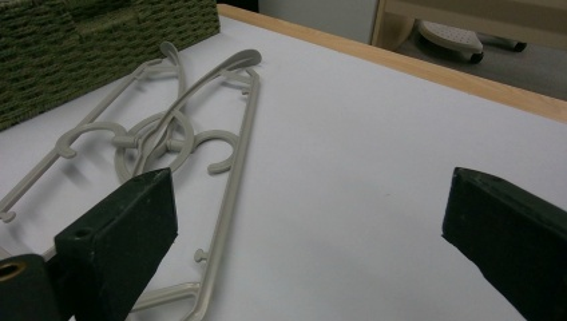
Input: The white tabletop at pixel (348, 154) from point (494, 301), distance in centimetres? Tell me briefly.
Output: Straight line: 16.9 centimeters.
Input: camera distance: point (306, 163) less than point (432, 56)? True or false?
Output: true
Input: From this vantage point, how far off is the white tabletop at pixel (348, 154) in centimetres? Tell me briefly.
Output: The camera is 30.8 centimeters from the white tabletop at pixel (348, 154).
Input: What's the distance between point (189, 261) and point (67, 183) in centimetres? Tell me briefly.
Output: Around 16.3 centimeters, point to point.
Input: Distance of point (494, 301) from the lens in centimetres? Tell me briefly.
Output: Estimated at 20.0 centimeters.
